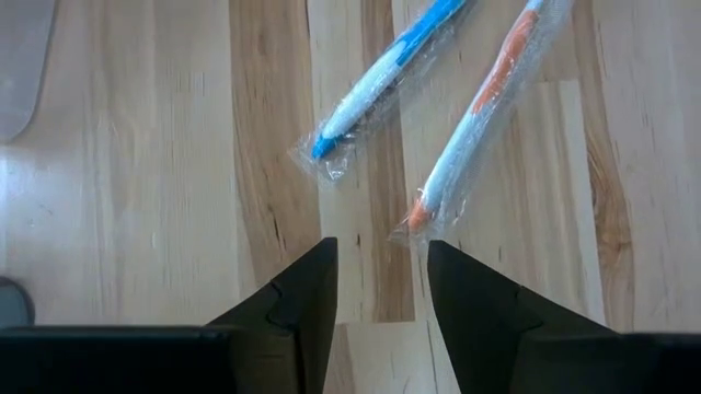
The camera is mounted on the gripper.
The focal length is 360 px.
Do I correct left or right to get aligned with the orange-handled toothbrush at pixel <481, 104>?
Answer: Right
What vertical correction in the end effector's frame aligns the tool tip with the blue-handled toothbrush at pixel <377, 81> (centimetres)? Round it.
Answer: Up: 5 cm
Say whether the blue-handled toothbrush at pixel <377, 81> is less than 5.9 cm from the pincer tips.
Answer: No
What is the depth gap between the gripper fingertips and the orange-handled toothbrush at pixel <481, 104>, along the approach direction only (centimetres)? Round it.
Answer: ~8 cm
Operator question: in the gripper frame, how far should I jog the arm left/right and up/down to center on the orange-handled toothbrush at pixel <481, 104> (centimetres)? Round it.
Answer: Right: 5 cm, up: 4 cm
